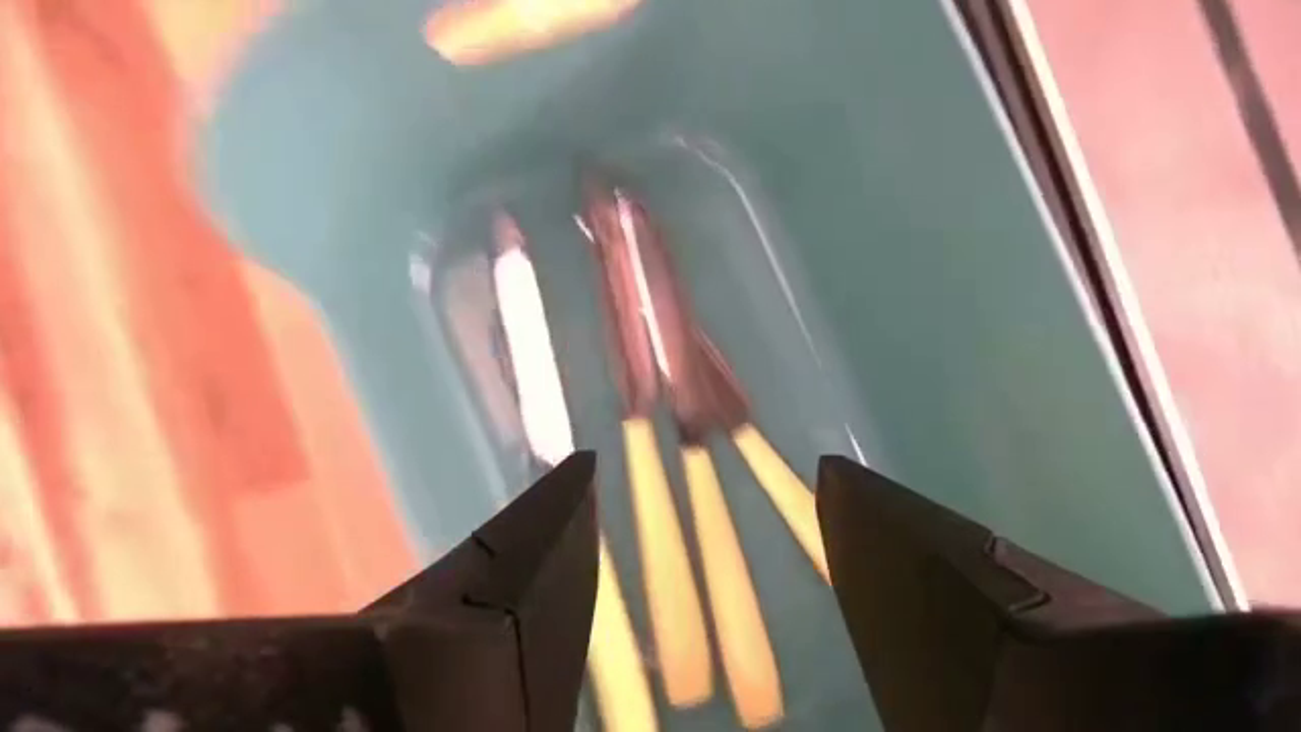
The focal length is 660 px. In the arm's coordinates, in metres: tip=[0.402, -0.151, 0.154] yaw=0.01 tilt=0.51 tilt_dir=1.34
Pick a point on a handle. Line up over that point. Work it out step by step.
Handle: at (728, 588)
Where the gripper would land: (639, 464)
Offset right in the picture ≈ 0.035 m
Offset up in the picture ≈ -0.048 m
Picture right, in the arm's axes = (cos(yaw), sin(yaw)) = (cos(0.01), sin(0.01)) = (1.000, 0.010)
Picture up, in the arm's axes = (-sin(yaw), cos(yaw)) = (-0.010, 1.000)
Move = offset right * picture right + offset up * picture up = 0.035 * (1.000, 0.010) + (-0.048) * (-0.010, 1.000) = (0.035, -0.048) m
New position = tip + move = (0.402, -0.151) + (0.035, -0.048) = (0.437, -0.199) m
Length of the move = sqrt(0.035^2 + (-0.048)^2) = 0.059 m
Lined up already (within 0.02 m)? 0.059 >= 0.02, so no
